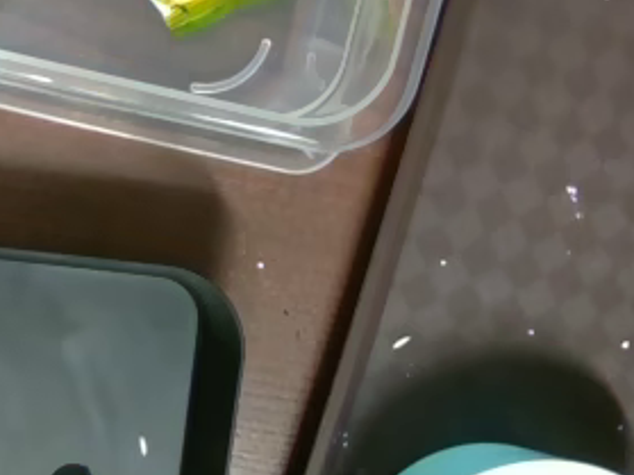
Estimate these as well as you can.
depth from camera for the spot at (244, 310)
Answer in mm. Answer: Approximately 264 millimetres.
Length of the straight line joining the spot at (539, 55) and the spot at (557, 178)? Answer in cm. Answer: Approximately 4.5 centimetres.
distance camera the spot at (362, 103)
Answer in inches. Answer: Approximately 10.5 inches.
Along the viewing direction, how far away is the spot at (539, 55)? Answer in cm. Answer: Approximately 28.0 centimetres.
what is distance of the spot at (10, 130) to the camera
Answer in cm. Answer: Approximately 23.7 centimetres.
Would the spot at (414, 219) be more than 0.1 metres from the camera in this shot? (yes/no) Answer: Yes.
